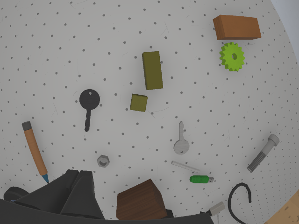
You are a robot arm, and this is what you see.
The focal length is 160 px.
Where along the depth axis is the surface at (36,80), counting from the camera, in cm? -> About 19.0 cm
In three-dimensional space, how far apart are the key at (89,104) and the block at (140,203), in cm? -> About 15.2 cm
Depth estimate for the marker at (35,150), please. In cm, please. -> About 19.8 cm
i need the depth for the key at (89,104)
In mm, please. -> About 205 mm
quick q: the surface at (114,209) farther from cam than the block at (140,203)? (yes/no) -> Yes
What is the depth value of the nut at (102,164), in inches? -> About 8.8 in
